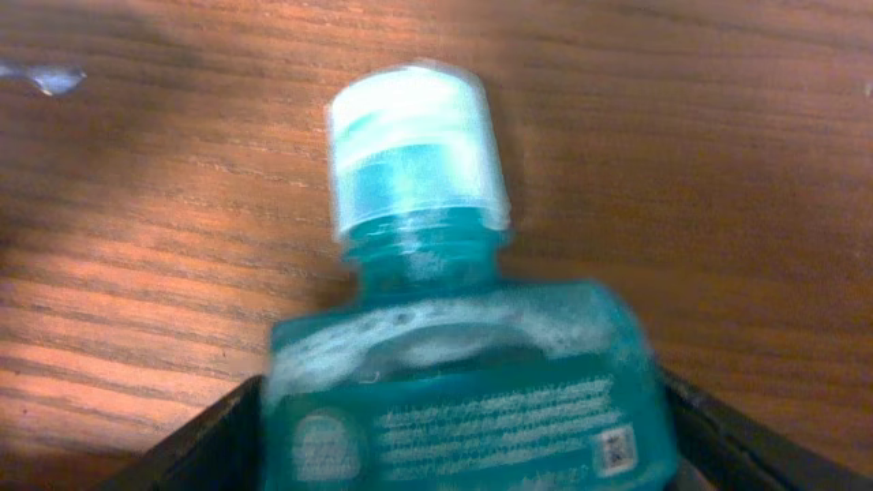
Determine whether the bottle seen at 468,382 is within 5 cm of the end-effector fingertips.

Yes

